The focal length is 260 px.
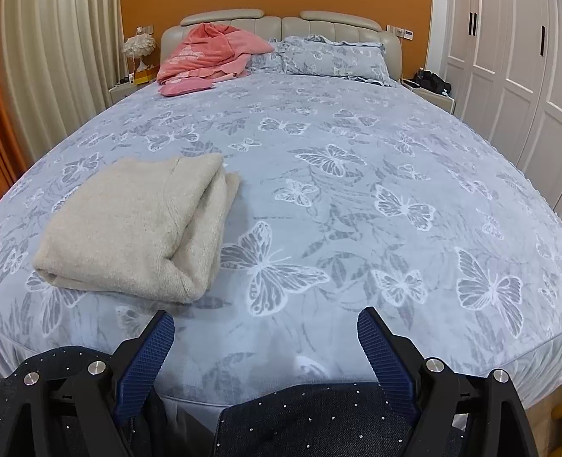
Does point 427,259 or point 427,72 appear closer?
point 427,259

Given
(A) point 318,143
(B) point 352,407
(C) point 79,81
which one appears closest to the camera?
(B) point 352,407

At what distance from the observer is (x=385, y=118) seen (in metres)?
0.764

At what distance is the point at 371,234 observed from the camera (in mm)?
341

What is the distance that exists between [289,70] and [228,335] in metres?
1.487

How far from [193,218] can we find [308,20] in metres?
1.953

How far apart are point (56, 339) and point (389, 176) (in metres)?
0.588

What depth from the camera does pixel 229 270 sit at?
0.290m

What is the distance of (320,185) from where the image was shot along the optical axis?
1.392 ft

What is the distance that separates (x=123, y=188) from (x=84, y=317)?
17.4cm

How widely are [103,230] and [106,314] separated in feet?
0.310

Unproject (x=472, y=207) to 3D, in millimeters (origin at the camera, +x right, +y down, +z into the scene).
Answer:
(375, -47, 409)

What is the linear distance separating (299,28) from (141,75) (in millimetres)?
1251

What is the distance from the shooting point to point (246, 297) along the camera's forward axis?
0.867ft

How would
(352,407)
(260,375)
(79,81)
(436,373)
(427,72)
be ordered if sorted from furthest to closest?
(427,72) → (79,81) → (260,375) → (352,407) → (436,373)

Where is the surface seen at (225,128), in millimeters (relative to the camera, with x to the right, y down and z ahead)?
(-138, -256, 622)

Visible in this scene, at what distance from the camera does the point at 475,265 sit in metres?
0.302

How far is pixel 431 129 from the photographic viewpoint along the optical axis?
745 millimetres

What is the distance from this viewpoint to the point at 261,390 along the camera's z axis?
19.3 cm

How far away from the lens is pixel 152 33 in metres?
1.606

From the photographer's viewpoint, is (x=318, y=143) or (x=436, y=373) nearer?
(x=436, y=373)

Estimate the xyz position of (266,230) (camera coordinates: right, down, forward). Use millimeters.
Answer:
(-19, 2, 342)

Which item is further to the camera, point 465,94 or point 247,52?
point 465,94
